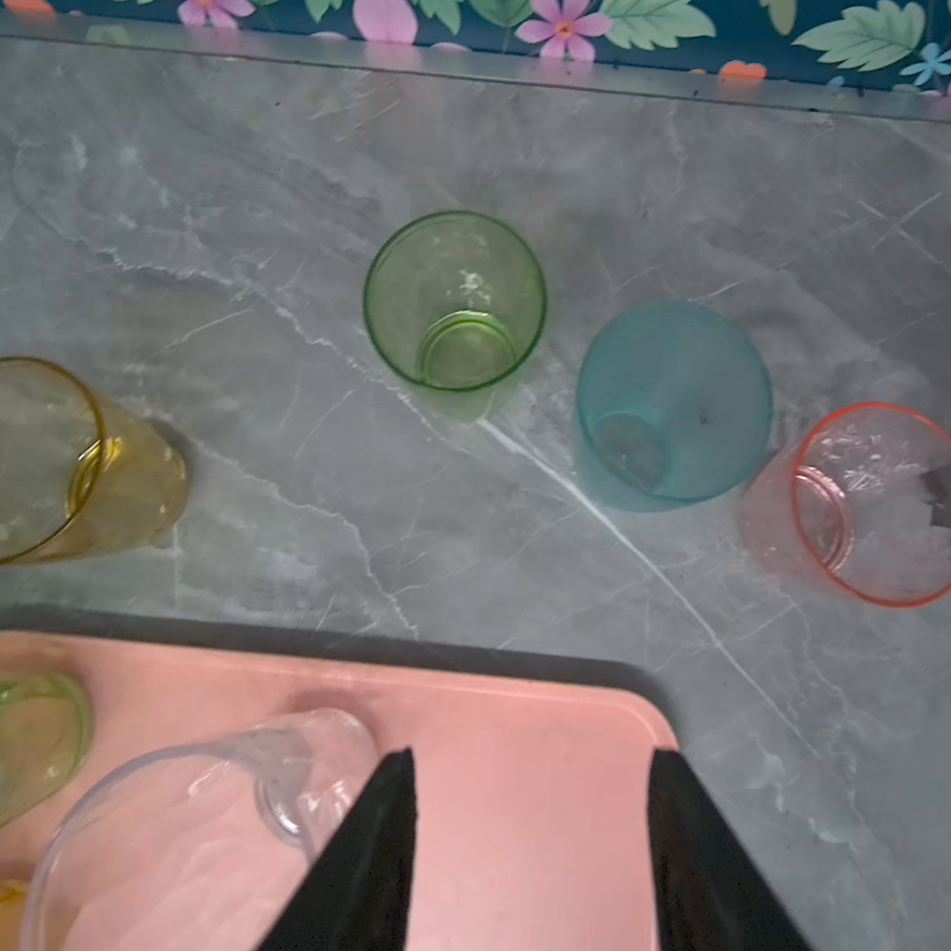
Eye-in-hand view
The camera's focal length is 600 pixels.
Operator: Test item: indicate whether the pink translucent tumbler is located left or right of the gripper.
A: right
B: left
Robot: A
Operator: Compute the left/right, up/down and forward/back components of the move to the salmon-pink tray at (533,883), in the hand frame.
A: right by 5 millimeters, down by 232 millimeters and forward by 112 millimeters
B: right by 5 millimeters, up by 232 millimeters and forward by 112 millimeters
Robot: A
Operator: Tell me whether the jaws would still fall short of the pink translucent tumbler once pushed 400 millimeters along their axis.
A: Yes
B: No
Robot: B
